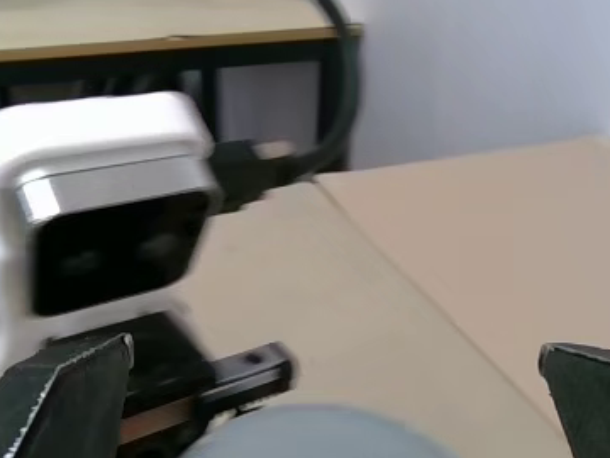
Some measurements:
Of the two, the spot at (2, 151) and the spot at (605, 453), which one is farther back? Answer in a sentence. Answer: That would be the spot at (2, 151).
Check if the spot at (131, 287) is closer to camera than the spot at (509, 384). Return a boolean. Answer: true
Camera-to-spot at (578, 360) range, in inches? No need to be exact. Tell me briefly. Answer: Roughly 4 in.
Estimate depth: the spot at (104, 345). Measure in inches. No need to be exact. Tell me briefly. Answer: Somewhere near 4 in.
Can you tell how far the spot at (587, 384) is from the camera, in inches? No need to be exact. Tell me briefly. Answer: Somewhere near 4 in.
